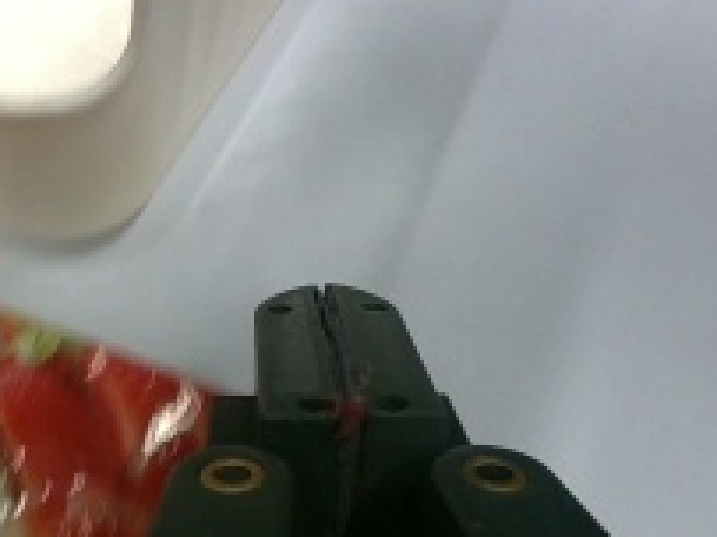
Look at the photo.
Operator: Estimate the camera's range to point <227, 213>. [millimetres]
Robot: 172 mm
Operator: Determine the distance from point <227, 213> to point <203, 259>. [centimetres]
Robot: 1.3 cm
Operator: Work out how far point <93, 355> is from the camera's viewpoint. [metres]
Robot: 0.115 m
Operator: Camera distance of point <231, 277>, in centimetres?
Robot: 16.4 cm
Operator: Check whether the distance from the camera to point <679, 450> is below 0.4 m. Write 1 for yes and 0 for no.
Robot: 1
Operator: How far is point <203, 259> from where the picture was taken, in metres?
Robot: 0.164 m
